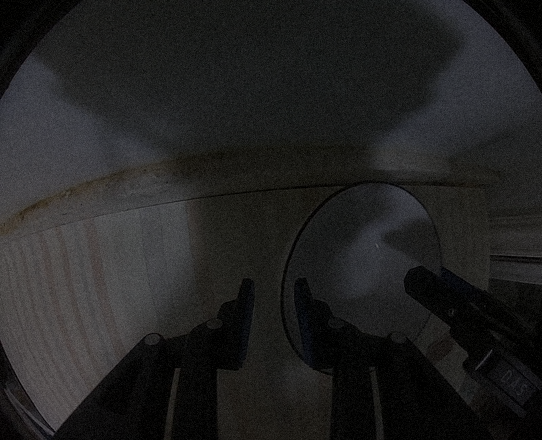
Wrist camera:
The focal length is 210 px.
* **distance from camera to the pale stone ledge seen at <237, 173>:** 10.7 cm.
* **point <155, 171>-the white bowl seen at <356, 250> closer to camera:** Point <155, 171>.
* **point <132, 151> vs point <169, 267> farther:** Point <169, 267>.
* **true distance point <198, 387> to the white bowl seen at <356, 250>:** 13.6 cm.
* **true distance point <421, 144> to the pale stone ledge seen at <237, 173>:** 12.5 cm.
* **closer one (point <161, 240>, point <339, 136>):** Point <339, 136>.
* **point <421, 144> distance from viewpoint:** 10.7 cm.
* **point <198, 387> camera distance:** 4.3 cm.
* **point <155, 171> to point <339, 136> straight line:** 10.0 cm.
